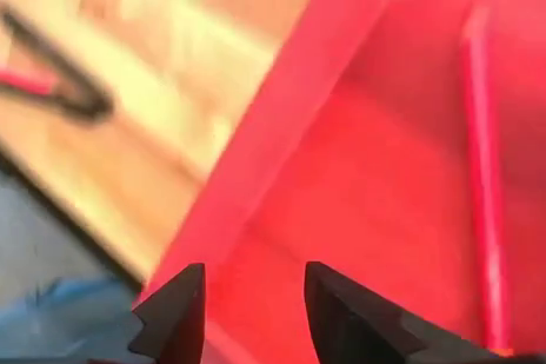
Is it a move to the right to line the TCP up with the pink stick near (481, 177)? Return a boolean. true
How far left or right should I steer the arm to line up with the red-pink bin near (371, 177) (mm)? right 69 mm
How far up or down in the gripper frame must the TCP shift to be aligned with the pink stick near (481, 177) (mm)? up 8 mm
what's the forward distance to the red-pink bin near (371, 177) from the fingertips along the gripper's pointing direction
In mm, please. 105 mm
What is the projected distance from the fingertips to the pink stick near (481, 177) along the approach direction (mm)? 81 mm
